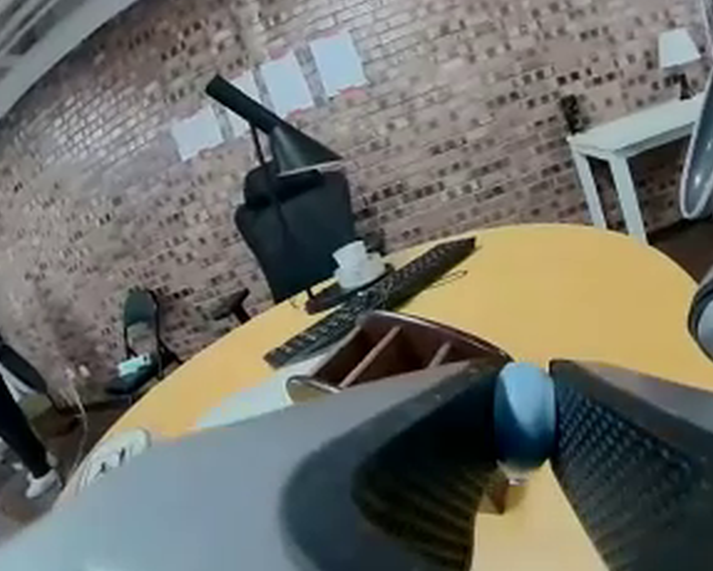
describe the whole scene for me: A gripper is working over a rounded yellow table in a room with a brick wall. The table has a keyboard, a white cup, a black lamp and a brown compartmented holder on it. Behind it are black chairs, sheets of paper on the wall and a white side table.
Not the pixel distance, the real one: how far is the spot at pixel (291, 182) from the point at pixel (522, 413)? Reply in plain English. 5.5 ft
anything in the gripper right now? Yes, it's holding a smooth, rounded blue object between its fingers.
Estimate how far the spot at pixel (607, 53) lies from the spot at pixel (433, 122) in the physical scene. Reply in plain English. Around 3.2 ft.
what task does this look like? Probably picking and placing a small object
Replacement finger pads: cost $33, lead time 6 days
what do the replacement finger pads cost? $33
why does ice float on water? Ice is less dense than liquid water because water expands as it freezes.
